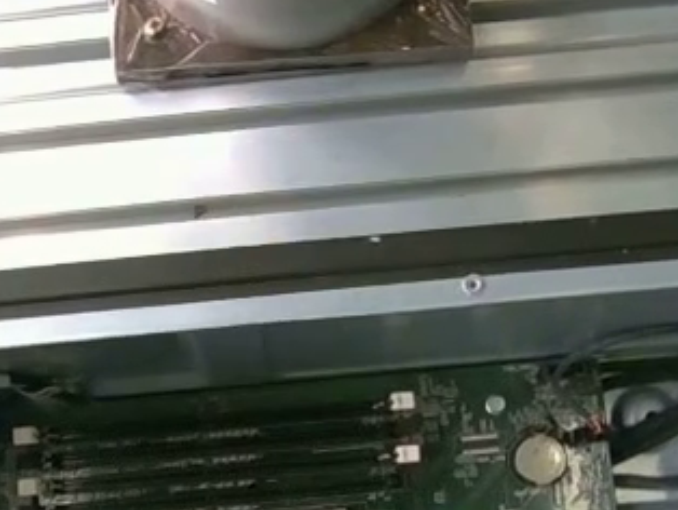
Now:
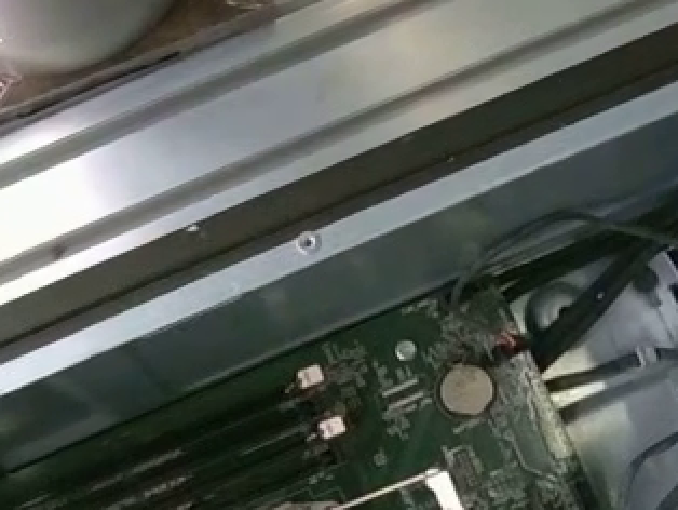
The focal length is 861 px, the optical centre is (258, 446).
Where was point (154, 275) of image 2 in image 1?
[326, 269]
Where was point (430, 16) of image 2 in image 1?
[614, 102]
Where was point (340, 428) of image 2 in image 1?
[414, 457]
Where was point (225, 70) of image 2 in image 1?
[408, 93]
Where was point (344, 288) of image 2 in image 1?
[466, 331]
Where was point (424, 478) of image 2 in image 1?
out of view
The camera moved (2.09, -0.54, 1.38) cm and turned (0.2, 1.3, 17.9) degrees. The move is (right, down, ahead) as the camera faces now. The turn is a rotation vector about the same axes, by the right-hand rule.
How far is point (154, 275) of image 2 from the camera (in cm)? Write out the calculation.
Same point in image 1: (326, 269)
Lens distortion: small
Without the rotation = (326, 269) rotated by (-0.2, -1.3, -17.9) degrees = (250, 263)
Disparity in x = 250 − 154 = 96 px
Pixels from centre = 250 − 258 = -8 px
Depth = (focal length × move right − pixels from centre × move ahead) / disparity = (861 × 2.09 − (-8) × 1.38) / 96 = (1799.49 − (-11.04)) / 96 = 1810.53 / 96 = 18.9 cm
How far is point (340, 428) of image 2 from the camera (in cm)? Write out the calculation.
Same point in image 1: (414, 457)
Lens distortion: small
Without the rotation = (414, 457) rotated by (-0.2, -1.3, -17.9) degrees = (391, 415)
Disparity in x = 391 − 340 = 51 px
Pixels from centre = 391 − 258 = 133 px
Depth = (focal length × move right − pixels from centre × move ahead) / disparity = (861 × 2.09 − 133 × 1.38) / 51 = (1799.49 − 183.54) / 51 = 1615.95 / 51 = 31.7 cm
